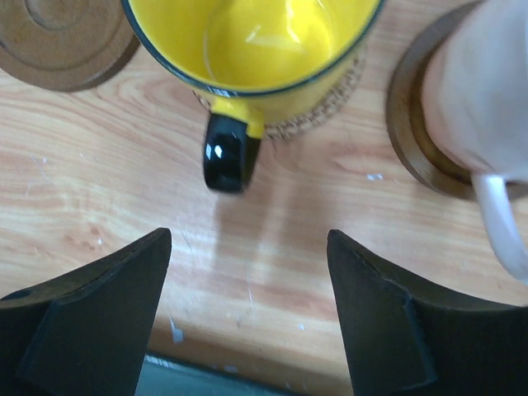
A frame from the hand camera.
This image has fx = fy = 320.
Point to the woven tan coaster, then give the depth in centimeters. (x=334, y=111), 18.5cm
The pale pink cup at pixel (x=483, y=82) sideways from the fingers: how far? right by 8.4cm
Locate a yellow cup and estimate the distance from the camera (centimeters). (x=256, y=42), 18.4cm
